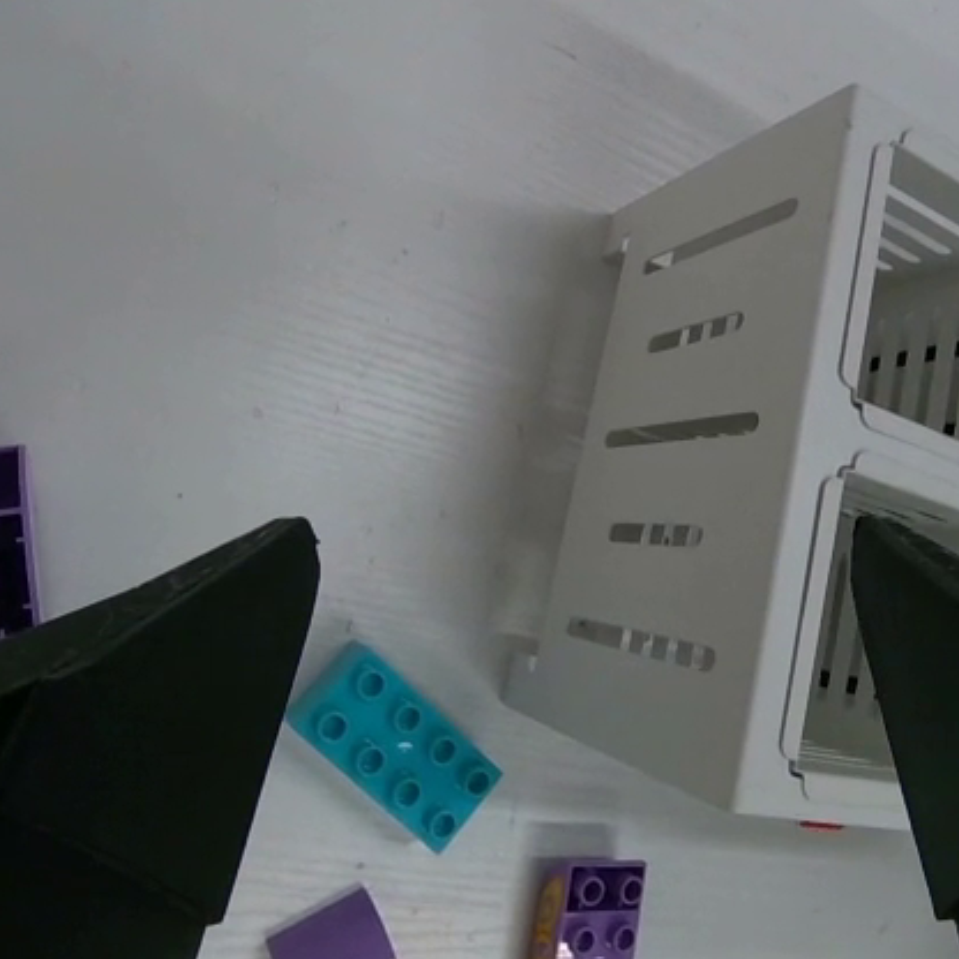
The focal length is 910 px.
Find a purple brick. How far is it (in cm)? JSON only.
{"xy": [584, 939], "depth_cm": 30.2}
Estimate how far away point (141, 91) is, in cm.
26.9
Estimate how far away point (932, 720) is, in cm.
11.4
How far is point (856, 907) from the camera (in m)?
0.39
